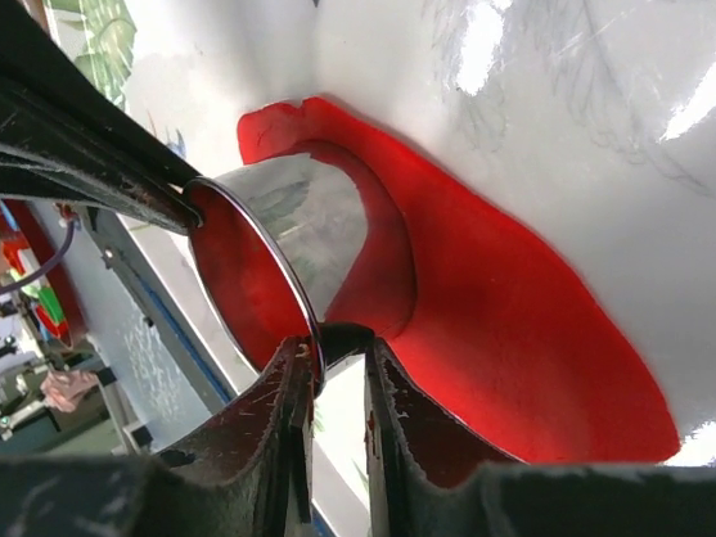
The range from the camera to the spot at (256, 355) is 181 millimeters.
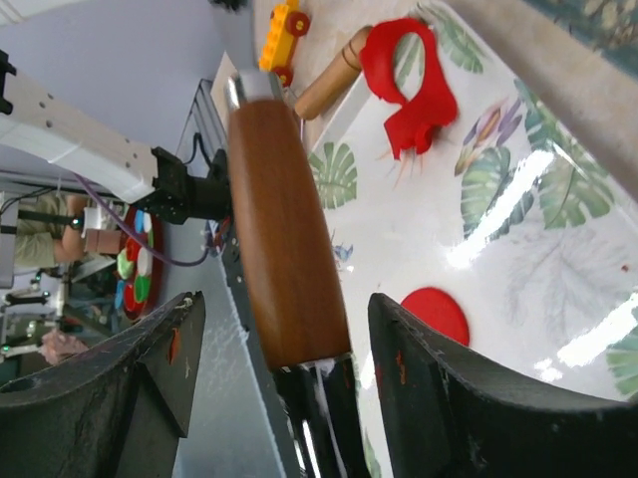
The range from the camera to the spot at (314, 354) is 101 millimeters.
